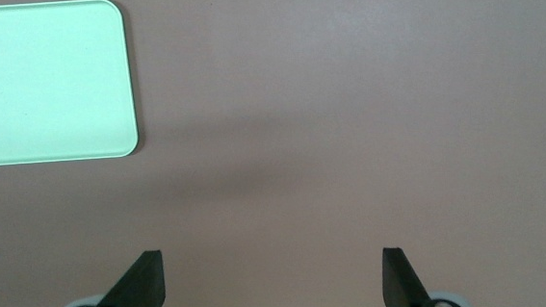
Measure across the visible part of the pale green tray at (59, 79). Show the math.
Actual size: about 26.9 cm
Opposite edges: (52, 2), (63, 160)
Apparent size = sqrt((63 - 52)^2 + (160 - 2)^2) = 158 px
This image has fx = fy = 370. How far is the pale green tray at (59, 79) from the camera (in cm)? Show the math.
Distance from the camera = focal length * actual size / apparent size = 370 * 26.9 / 158 = 63.0 cm
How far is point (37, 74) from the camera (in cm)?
62.5
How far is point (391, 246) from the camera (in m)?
0.682
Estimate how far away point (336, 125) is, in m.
0.647
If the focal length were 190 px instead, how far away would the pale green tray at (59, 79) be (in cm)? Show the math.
Distance from the camera = focal length * actual size / apparent size = 190 * 26.9 / 158 = 32.3 cm
